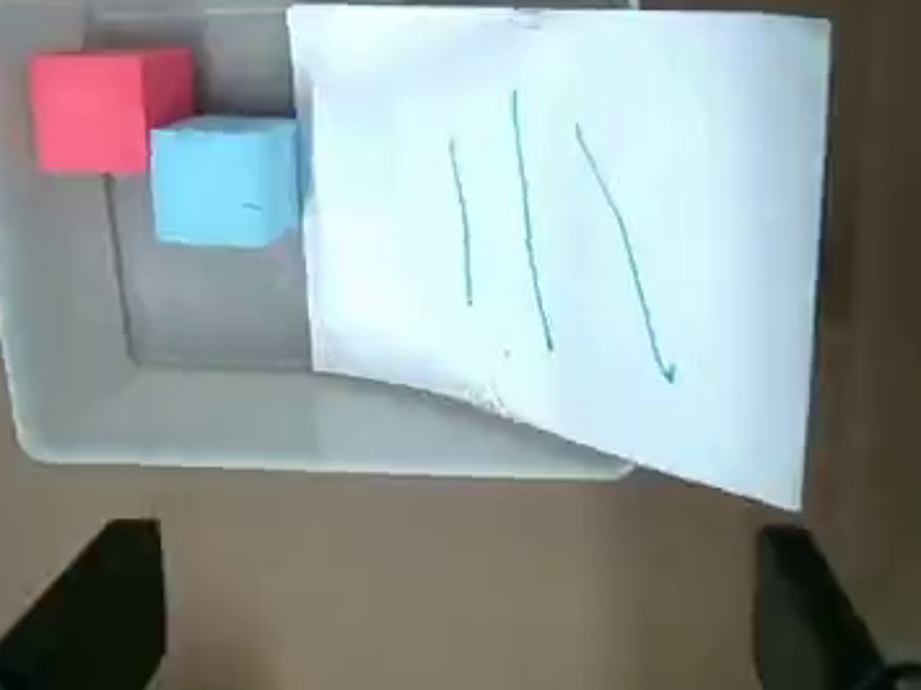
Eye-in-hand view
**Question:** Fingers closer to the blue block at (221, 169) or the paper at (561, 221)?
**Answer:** The paper.

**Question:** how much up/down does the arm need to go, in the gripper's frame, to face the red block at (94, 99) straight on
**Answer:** Up 62 millimetres.

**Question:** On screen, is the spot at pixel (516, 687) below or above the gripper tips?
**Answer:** Below.

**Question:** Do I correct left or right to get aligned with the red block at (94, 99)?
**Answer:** Left.

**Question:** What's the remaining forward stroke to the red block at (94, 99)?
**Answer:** 363 millimetres.

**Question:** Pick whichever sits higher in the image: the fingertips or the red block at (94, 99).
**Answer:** The red block at (94, 99).

